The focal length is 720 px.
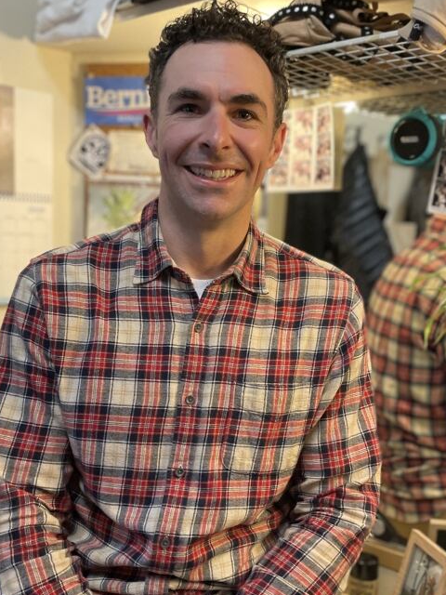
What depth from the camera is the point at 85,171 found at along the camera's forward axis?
6.55 ft

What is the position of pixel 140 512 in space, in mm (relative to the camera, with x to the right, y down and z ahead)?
(-116, 304, 1008)

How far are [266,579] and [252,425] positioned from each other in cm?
21

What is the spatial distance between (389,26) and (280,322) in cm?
55

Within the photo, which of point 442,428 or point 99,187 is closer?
point 442,428

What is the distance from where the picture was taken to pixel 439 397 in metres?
1.70

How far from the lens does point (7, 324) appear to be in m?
1.04

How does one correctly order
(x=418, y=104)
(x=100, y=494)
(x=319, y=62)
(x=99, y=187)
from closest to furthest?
(x=100, y=494), (x=319, y=62), (x=418, y=104), (x=99, y=187)

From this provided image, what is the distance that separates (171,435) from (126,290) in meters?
0.23

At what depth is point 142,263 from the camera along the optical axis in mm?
1090

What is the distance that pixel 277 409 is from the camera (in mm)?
1050

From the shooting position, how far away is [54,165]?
6.50 ft

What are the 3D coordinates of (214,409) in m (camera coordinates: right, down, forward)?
(-0.01, 0.16, 1.04)

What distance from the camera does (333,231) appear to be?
8.05 feet

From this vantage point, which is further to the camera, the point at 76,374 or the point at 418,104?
the point at 418,104

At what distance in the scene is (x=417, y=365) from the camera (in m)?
1.71

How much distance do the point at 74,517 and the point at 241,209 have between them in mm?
531

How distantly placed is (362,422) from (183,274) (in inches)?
14.1

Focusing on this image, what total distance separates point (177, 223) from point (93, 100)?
1008mm

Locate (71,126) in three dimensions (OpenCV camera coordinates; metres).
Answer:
(-0.43, -0.48, 2.01)

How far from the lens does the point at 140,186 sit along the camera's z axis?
79.7 inches

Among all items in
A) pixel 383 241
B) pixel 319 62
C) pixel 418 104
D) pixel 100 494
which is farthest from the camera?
pixel 383 241
